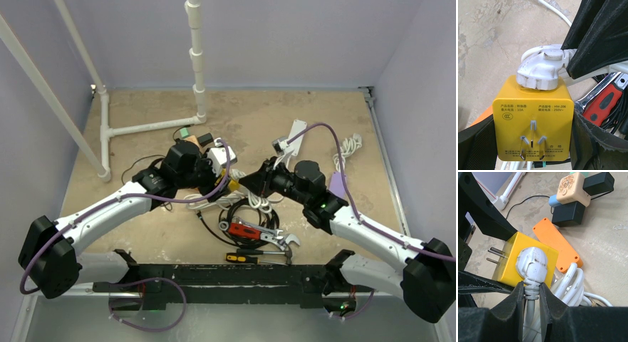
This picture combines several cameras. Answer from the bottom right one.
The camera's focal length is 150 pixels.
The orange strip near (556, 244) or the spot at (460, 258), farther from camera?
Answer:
The orange strip near (556, 244).
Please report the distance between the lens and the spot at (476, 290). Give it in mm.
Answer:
162 millimetres.
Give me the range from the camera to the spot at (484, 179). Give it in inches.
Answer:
24.5 inches.
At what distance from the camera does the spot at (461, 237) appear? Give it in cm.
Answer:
19.0 centimetres.
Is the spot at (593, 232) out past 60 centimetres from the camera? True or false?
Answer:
False.
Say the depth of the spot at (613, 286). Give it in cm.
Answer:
28.2 centimetres.
